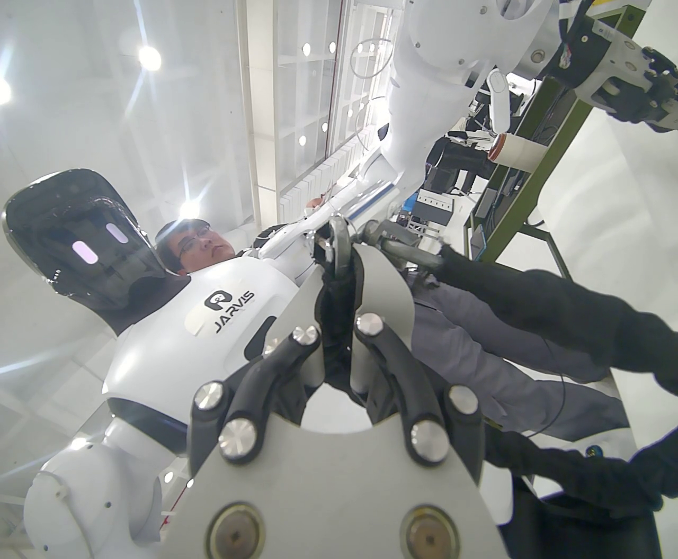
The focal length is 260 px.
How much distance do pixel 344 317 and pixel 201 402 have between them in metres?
0.066

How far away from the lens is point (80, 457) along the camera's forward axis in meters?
0.255

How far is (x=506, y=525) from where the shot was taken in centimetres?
34.2

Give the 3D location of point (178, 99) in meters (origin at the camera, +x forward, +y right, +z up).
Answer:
(3.207, -2.119, 2.277)

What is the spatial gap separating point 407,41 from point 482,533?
348 millimetres

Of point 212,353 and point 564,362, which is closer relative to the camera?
point 212,353

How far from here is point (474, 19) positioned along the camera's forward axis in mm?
196

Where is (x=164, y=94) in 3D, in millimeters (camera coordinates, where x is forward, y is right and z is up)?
(3039, -2200, 2236)

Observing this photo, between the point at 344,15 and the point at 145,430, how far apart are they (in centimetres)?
725.3

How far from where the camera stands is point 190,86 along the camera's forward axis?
3267mm

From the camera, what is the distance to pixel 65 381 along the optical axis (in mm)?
3009

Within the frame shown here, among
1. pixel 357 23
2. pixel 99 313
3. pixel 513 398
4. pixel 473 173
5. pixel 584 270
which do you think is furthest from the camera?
pixel 357 23

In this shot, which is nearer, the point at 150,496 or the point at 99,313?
the point at 150,496

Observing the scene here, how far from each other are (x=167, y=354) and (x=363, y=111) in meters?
7.800

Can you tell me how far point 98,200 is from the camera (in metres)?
0.367

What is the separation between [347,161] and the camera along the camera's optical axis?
676.3 cm

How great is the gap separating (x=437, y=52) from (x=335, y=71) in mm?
6901

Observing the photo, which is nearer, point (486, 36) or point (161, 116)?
point (486, 36)

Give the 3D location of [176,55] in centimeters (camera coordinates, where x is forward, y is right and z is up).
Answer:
(294.2, -201.9, 268.3)

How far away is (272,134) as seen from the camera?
4401 millimetres

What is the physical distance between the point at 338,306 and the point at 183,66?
4454 millimetres

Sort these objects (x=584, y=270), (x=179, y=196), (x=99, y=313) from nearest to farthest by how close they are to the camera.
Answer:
1. (x=584, y=270)
2. (x=99, y=313)
3. (x=179, y=196)

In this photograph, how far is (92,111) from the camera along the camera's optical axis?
2.483 m
